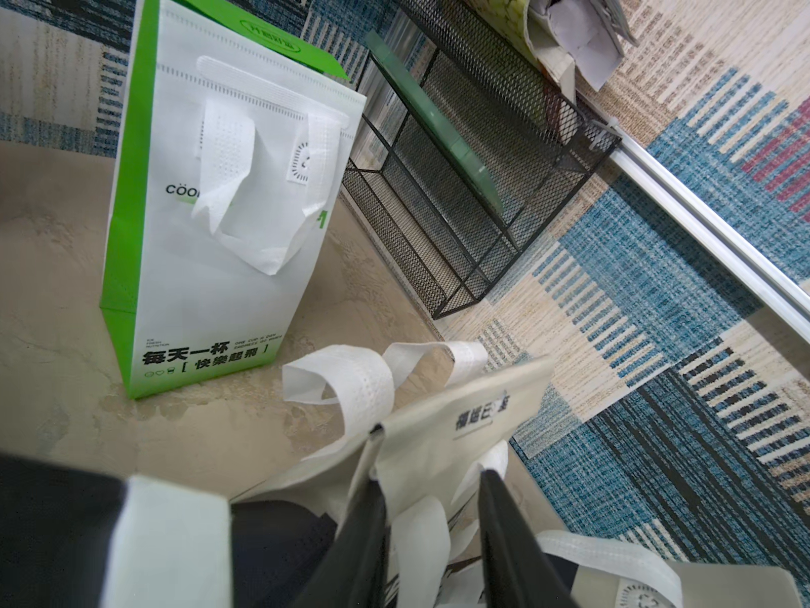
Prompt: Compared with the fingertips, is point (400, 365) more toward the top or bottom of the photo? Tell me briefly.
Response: Point (400, 365) is nearer the top of the photo than the fingertips.

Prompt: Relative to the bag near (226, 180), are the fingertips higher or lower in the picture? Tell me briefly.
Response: The fingertips are lower in the picture.

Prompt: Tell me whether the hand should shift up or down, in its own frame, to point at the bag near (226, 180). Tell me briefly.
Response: Shift up.

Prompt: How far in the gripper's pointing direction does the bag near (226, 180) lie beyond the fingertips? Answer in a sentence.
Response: To be level with the bag near (226, 180), the gripper must still advance 0.146 m.

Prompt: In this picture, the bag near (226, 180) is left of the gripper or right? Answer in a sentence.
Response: To grasp the bag near (226, 180), the jaws have to slide left.

